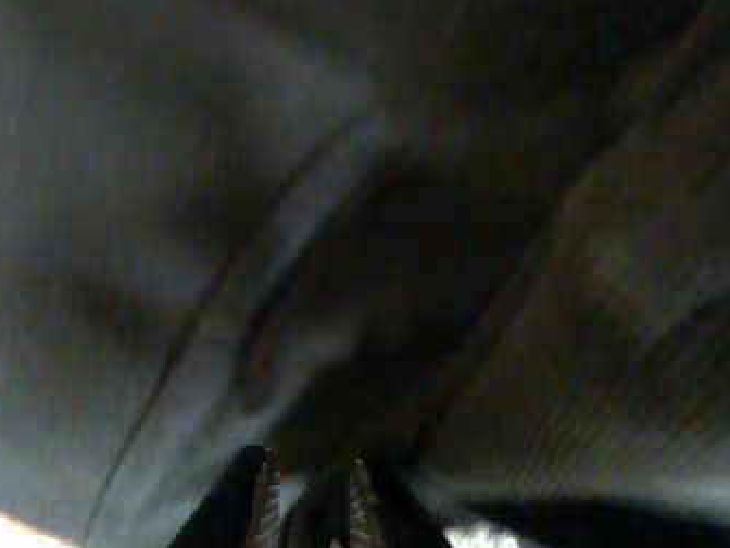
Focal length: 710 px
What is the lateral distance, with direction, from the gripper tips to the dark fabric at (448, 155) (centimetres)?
right: 1.8 cm
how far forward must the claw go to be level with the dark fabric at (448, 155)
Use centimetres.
roughly 1.8 cm
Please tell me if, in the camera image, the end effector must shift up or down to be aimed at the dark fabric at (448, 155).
up
